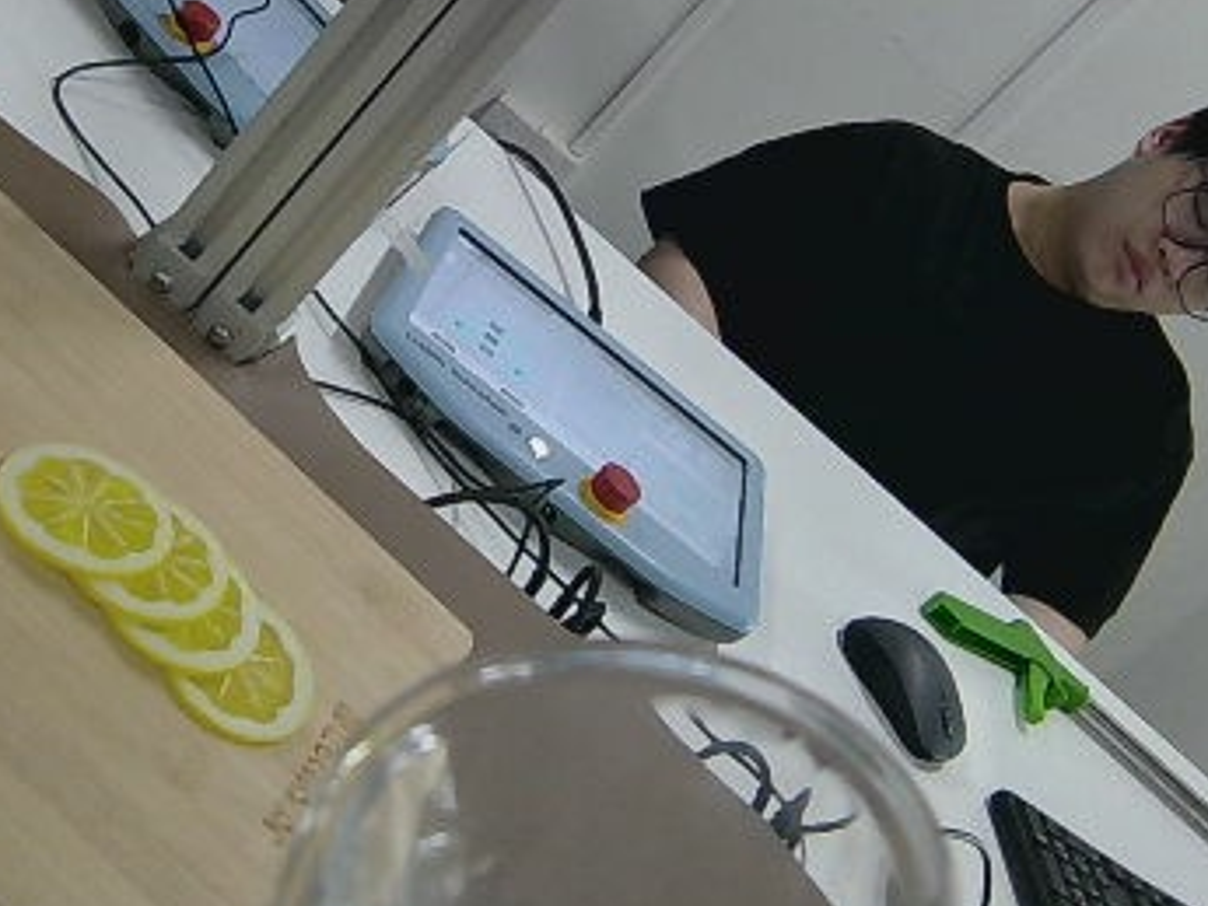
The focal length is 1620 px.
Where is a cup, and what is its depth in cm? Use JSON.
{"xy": [604, 851], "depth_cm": 13.2}
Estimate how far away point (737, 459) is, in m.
1.128
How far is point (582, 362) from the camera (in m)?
1.088
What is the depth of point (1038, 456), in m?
1.513
